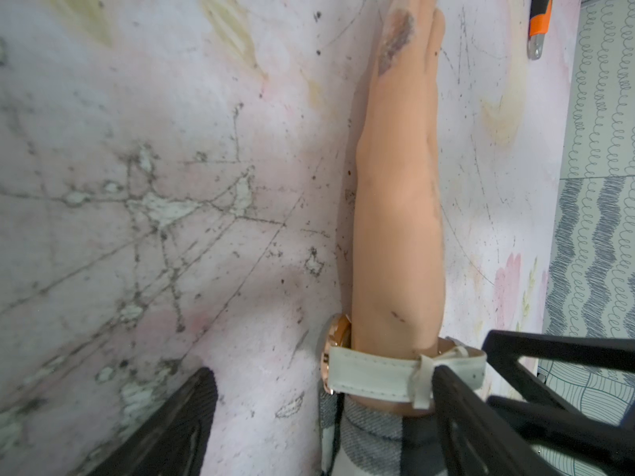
From the camera's point of view, which is nearer: pixel [87, 340] or pixel [478, 175]?
A. pixel [87, 340]
B. pixel [478, 175]
A. pixel [87, 340]
Where along the depth axis is pixel [228, 115], counting from the camera?
A. 8.8 centimetres
B. 13.8 centimetres
C. 21.5 centimetres
A. 8.8 centimetres
How far is pixel [261, 25] located from pixel [302, 151]?
A. 0.9 centimetres
B. 1.9 centimetres
C. 9.1 centimetres
D. 4.2 centimetres
D. 4.2 centimetres
